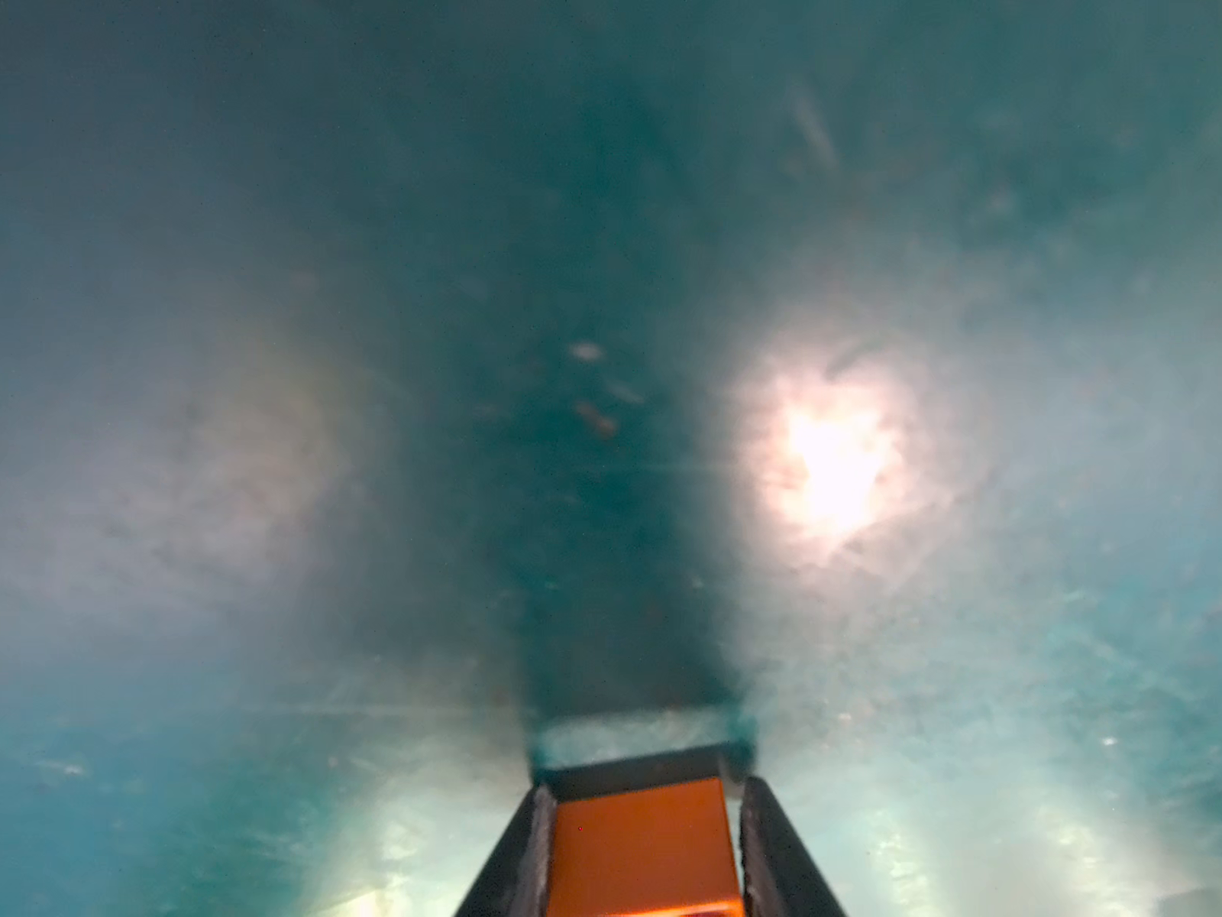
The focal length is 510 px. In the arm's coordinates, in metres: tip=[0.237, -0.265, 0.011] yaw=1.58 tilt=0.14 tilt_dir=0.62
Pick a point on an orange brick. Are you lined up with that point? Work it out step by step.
Orange brick: pixel (641, 842)
Where the gripper would land: (648, 772)
Error right in the picture ~ -0.002 m
Error up in the picture ~ -0.006 m
Picture right, in the arm's axes = (cos(yaw), sin(yaw)) = (cos(1.58), sin(1.58)) = (-0.009, 1.000)
Picture up, in the arm's axes = (-sin(yaw), cos(yaw)) = (-1.000, -0.009)
Move = error right * picture right + error up * picture up = -0.002 * (-0.009, 1.000) + (-0.006) * (-1.000, -0.009) = (0.006, -0.002) m
New position = tip + move = (0.237, -0.265) + (0.006, -0.002) = (0.243, -0.267) m
Length of the move = sqrt(0.006**2 + (-0.002)**2) = 0.006 m
Lined up (within 0.02 m)? 0.006 < 0.02, so yes
